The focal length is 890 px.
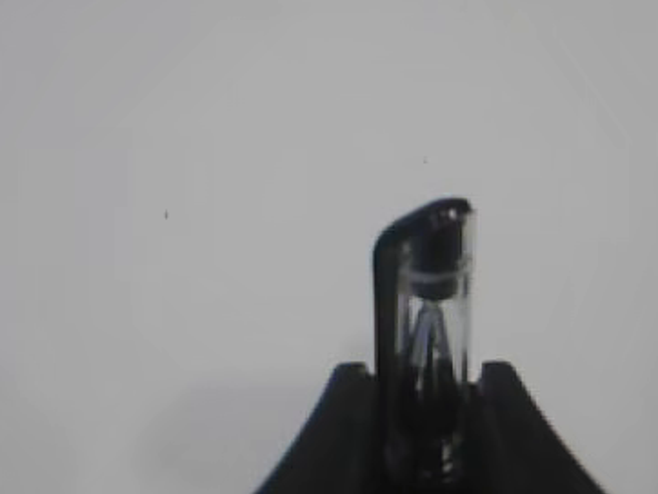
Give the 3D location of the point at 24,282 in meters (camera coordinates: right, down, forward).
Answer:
(-0.129, 0.015, 0.403)

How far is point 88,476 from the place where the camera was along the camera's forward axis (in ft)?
1.06

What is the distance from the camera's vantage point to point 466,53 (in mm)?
458

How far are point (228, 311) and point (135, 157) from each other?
4.92 inches

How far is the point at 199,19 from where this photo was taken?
54.1 centimetres

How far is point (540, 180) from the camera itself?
1.242 feet

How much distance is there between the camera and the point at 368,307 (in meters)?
0.35

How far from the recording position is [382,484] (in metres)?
0.10

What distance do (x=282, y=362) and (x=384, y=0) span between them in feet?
0.85

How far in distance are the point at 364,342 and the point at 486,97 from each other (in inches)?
6.13

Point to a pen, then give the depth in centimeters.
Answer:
(428,327), 10.5 centimeters

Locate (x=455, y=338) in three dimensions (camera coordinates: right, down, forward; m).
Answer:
(0.015, 0.011, 0.106)

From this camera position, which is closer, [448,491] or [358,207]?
[448,491]

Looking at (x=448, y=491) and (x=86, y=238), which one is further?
(x=86, y=238)

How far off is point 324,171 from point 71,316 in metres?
0.12

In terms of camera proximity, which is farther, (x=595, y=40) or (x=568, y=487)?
(x=595, y=40)

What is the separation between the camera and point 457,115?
42.3cm

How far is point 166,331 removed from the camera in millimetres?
364
